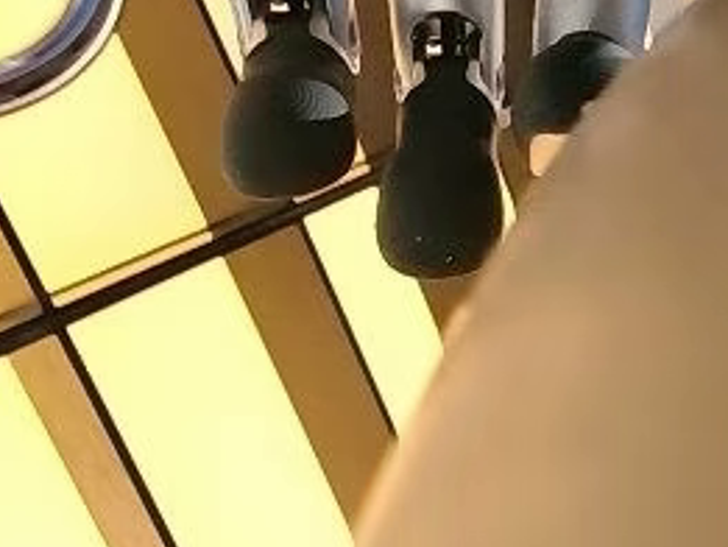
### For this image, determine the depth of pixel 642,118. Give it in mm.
About 62mm

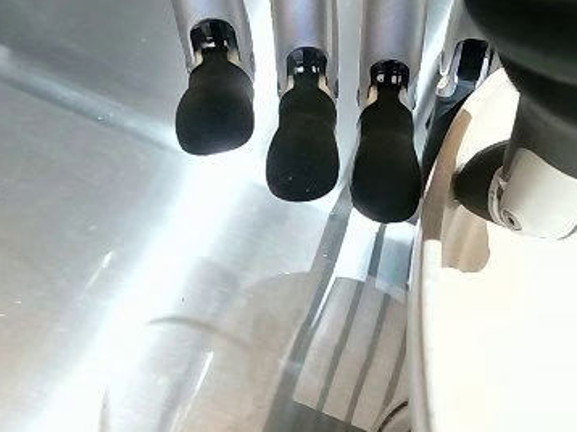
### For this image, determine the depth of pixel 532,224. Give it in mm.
About 96mm

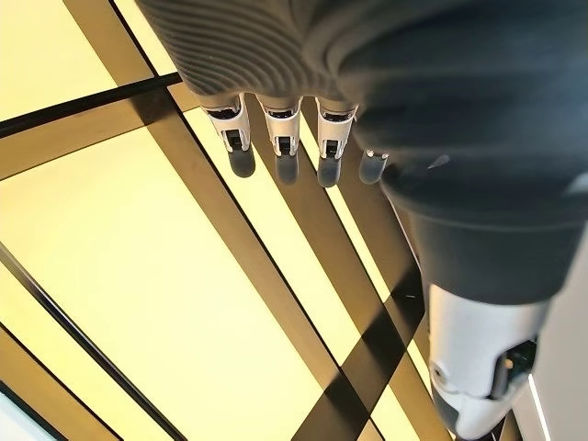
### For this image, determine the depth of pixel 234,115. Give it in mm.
About 124mm

